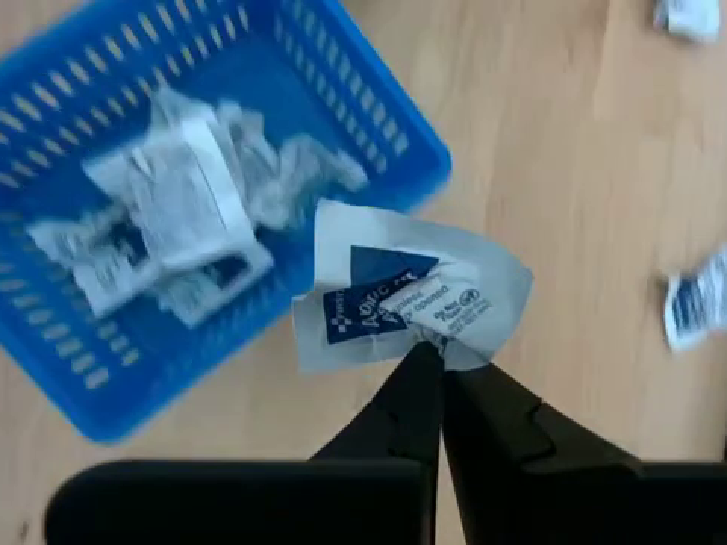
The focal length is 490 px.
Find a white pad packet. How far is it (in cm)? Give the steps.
Position in the image: (418, 280)
Endpoints: (315, 283), (512, 332)
Size in the image = sqrt((512 - 315)**2 + (332 - 283)**2) = 203 px
Physical size ~ 4.1 cm
Depth = focal length * physical size / size in the image = 490 * 4.1 / 203 = 9.9 cm
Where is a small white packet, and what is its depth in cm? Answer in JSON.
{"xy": [705, 311], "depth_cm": 25.9}
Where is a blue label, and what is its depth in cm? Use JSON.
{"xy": [383, 270], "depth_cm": 9.8}
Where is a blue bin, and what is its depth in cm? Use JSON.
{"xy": [273, 53], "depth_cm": 21.0}
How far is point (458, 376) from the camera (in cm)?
8.5
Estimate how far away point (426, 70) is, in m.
0.23
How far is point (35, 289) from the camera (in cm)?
17.3
